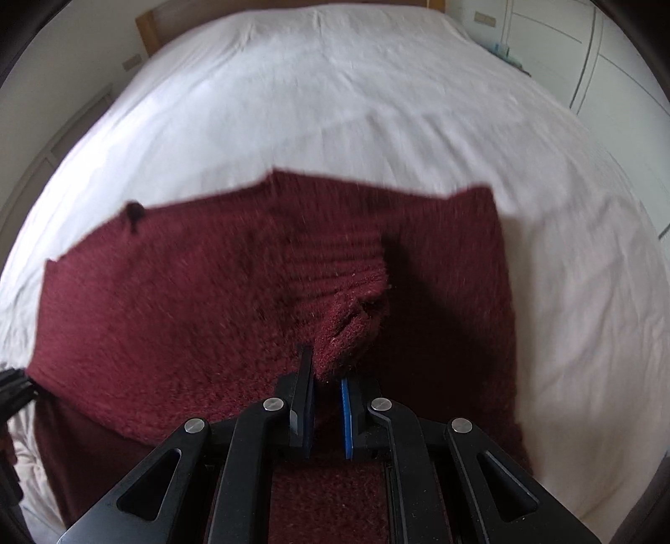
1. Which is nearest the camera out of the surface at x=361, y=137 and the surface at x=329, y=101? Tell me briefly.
That's the surface at x=361, y=137.
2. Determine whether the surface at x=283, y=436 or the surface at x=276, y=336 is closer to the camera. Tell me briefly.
Should be the surface at x=283, y=436.
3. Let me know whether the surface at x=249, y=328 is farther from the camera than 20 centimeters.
no
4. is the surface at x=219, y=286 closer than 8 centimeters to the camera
no
